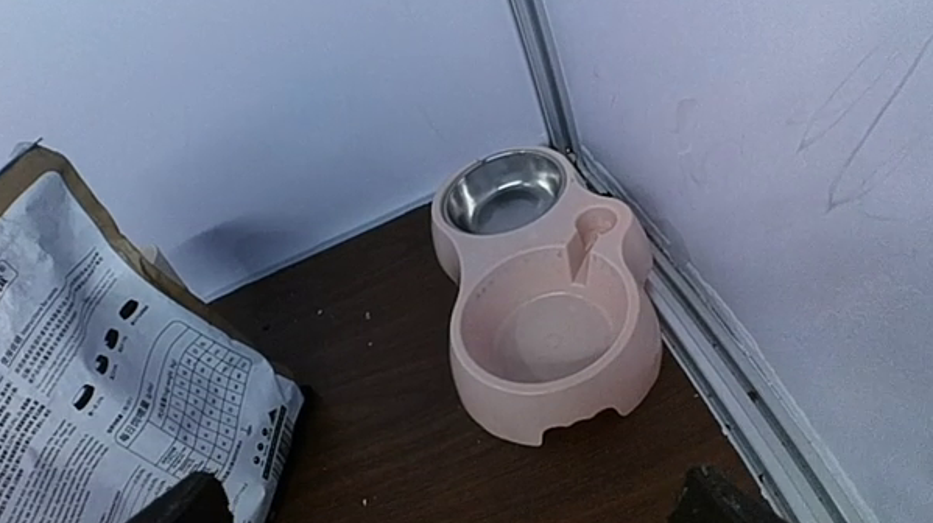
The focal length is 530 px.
[INFO] forward distance from the gripper tips along the gripper's pointing direction to the bowl at (544, 333): 26.7cm
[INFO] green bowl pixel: Not in frame
